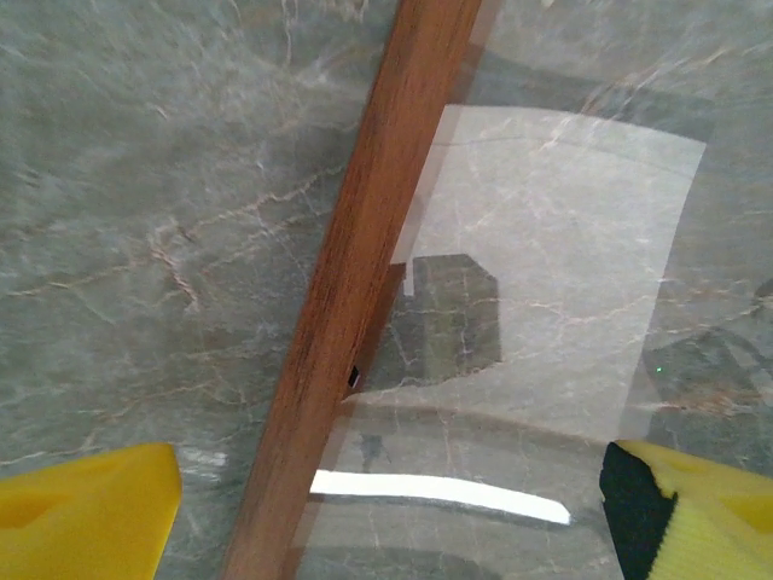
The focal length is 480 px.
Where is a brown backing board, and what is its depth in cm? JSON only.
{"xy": [425, 48], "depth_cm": 10.2}
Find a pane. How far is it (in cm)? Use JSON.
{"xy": [583, 307], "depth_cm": 12.8}
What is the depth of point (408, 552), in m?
0.141
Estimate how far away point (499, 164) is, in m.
0.117
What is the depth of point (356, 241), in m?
0.109
